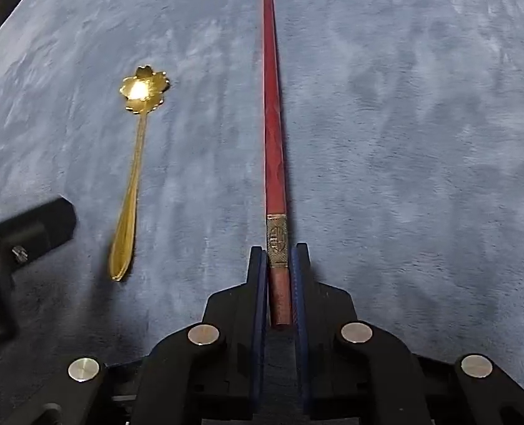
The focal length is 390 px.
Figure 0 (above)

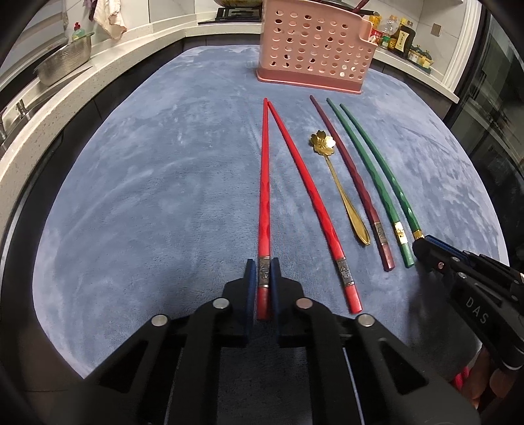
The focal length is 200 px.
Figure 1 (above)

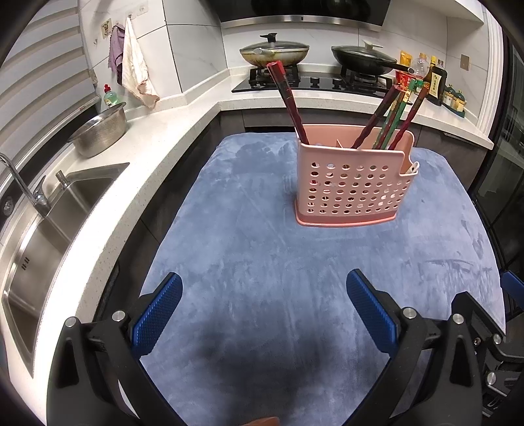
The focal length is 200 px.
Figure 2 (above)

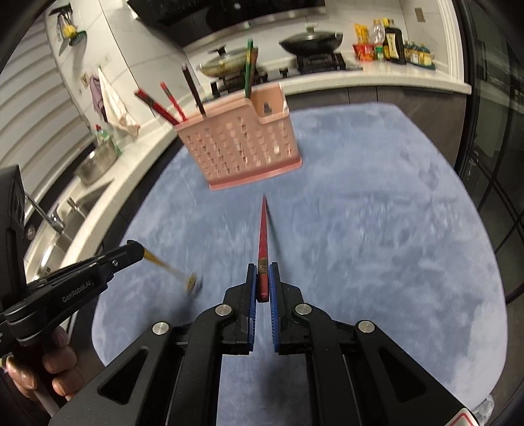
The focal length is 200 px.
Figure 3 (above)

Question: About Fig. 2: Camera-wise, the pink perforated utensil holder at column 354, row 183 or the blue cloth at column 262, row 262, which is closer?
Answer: pink perforated utensil holder

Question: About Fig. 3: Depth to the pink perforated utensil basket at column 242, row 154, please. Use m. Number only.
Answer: 0.331

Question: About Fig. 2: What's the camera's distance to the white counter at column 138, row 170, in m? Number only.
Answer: 0.383

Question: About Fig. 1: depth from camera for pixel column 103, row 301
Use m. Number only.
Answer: 0.100

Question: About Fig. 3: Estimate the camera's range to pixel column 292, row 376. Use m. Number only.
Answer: 0.156

